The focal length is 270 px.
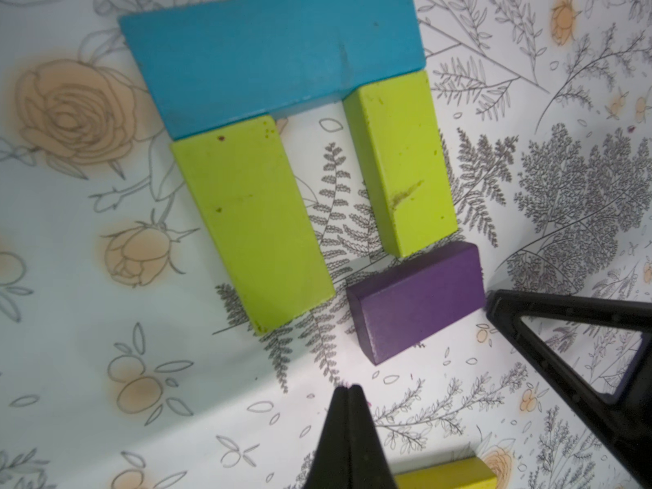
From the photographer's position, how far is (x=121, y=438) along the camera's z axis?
0.096 meters

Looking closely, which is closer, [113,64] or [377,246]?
[113,64]

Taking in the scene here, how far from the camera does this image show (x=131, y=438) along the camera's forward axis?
0.318 feet

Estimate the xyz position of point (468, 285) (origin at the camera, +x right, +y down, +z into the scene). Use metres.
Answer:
(0.063, 0.017, 0.118)

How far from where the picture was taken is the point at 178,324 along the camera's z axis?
9.7 centimetres

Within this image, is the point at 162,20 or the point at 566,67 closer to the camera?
the point at 162,20

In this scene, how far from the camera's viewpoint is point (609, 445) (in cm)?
10.5

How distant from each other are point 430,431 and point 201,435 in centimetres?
11.1

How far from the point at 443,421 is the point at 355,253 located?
0.104m

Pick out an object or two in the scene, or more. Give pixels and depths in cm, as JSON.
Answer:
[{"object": "purple block", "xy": [417, 302], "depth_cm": 11.0}, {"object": "teal block", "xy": [270, 64], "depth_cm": 8.2}]

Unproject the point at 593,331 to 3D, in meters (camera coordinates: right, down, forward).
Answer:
(0.190, 0.057, 0.182)

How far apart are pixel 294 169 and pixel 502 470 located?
21.1cm

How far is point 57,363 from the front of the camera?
88 mm

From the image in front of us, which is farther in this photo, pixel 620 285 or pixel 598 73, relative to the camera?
pixel 620 285

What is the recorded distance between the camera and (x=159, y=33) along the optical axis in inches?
2.89

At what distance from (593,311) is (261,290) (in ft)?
0.469

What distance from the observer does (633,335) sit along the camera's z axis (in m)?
0.201

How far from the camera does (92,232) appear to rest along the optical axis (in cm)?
8.6
